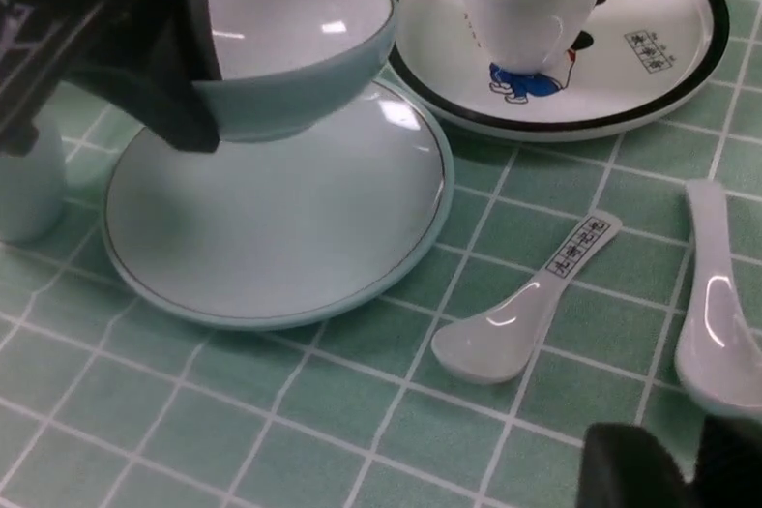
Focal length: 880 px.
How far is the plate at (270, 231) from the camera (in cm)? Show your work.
Physical size ~ 17.4 cm
Opposite edges: (109, 251), (453, 179)
Apparent size = sqrt((453 - 109)**2 + (251 - 179)**2) = 351 px
Depth = focal length * physical size / apparent size = 880 * 17.4 / 351 = 43.6 cm
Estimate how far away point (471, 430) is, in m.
0.372
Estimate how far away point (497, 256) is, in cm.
42.7
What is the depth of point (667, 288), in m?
0.405
